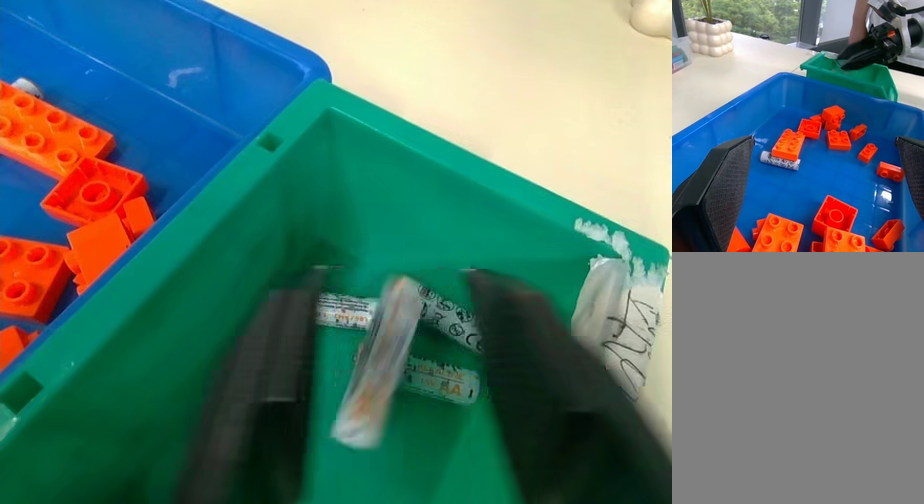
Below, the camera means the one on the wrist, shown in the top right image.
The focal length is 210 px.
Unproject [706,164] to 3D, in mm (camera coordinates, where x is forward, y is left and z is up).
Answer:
(69, 30, -13)

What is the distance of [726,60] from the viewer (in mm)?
547

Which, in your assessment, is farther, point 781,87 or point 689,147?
point 781,87

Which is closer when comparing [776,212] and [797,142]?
[776,212]

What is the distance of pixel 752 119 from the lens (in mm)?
282

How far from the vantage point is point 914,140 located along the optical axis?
0.088m

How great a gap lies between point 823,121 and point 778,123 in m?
0.069

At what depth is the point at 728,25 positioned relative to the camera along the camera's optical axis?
1.856ft

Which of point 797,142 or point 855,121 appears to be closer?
point 797,142

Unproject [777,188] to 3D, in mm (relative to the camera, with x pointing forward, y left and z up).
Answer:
(221, 22, -67)

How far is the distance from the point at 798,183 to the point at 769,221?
0.070 meters

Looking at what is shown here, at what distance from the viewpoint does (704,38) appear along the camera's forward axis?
532 mm

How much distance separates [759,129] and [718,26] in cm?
37.2

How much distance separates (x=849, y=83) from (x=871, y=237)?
0.706 feet

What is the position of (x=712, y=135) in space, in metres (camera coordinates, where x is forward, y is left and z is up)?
(0.217, 0.089, -0.010)

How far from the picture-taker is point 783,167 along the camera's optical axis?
0.790 ft

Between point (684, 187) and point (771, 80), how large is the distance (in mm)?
264

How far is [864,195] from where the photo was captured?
8.78 inches

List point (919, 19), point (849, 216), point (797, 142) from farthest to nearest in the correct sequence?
1. point (919, 19)
2. point (797, 142)
3. point (849, 216)

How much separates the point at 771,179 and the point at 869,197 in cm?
11.0

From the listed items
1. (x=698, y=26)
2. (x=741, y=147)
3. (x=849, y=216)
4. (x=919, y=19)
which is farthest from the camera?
(x=698, y=26)

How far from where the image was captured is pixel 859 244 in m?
0.151

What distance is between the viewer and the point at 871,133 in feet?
1.048
